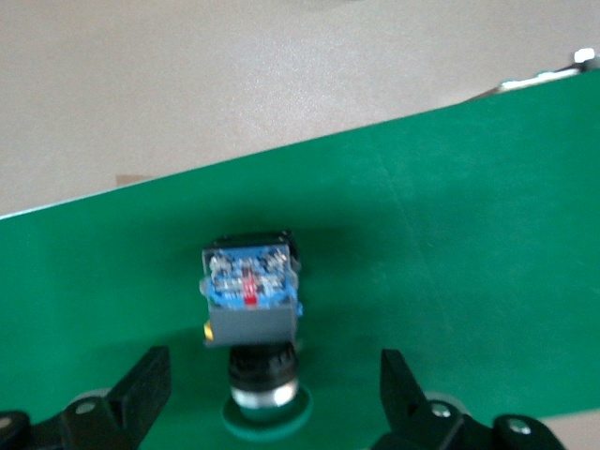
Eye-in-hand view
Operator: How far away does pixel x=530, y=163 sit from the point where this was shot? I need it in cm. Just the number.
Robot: 14.9
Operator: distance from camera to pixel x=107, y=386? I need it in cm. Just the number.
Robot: 17.3
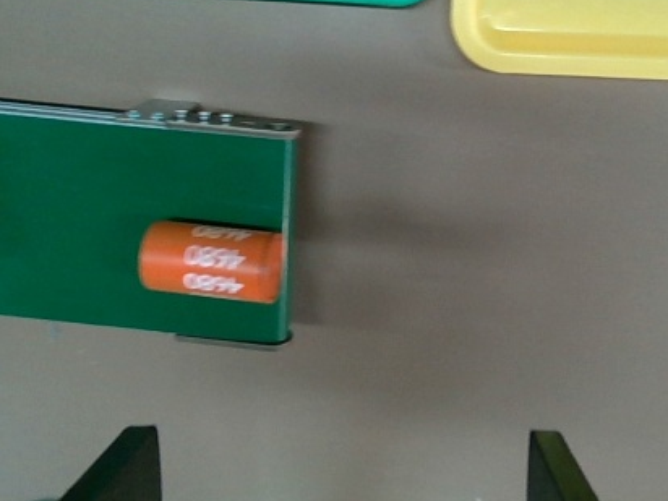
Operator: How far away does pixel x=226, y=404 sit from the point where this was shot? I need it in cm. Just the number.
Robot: 57.2
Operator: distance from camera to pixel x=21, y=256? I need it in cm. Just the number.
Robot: 45.2
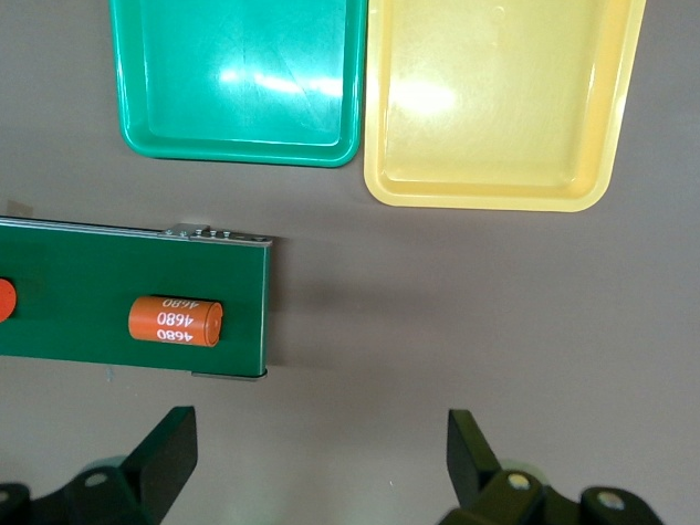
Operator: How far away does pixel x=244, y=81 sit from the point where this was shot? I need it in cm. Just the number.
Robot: 45.8
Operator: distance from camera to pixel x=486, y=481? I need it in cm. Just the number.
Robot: 11.1
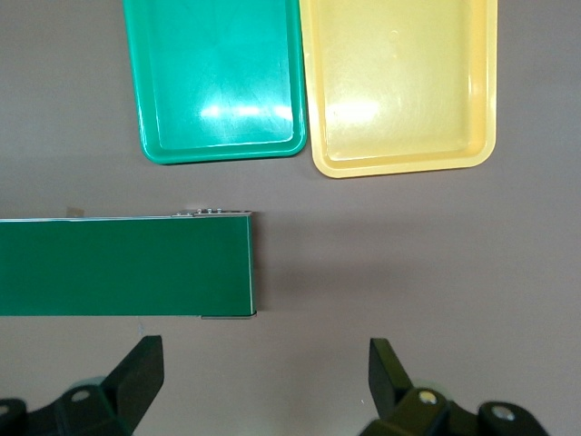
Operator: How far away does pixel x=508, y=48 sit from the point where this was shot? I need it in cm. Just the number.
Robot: 50.1
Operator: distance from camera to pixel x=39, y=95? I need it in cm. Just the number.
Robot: 55.2
